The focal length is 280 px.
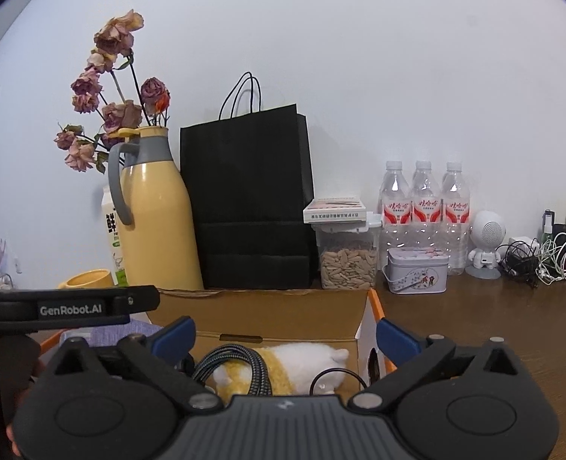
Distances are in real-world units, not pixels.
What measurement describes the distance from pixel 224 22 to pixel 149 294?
2.180 ft

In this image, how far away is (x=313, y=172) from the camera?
0.57 m

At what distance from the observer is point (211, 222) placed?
0.53 m

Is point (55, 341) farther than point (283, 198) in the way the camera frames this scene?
No

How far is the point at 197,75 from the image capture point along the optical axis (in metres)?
0.58

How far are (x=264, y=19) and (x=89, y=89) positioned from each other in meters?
0.41

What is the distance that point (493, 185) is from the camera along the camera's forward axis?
1.545 feet

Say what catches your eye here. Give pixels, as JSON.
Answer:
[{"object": "stiff braided cable", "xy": [259, 372]}]

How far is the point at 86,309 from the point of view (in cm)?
13.0

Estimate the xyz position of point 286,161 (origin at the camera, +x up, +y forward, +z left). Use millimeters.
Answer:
(115, 461, -5)

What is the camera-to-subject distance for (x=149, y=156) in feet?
1.32

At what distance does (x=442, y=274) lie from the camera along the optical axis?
412 millimetres

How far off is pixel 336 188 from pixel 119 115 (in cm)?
45.5

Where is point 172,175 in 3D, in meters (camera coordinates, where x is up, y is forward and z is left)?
(0.092, 0.428, 0.181)

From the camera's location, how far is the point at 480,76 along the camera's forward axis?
42.8 centimetres

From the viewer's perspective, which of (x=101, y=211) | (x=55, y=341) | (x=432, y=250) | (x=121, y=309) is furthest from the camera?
(x=101, y=211)

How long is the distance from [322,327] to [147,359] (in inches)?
10.71

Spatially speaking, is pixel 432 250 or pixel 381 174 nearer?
pixel 432 250
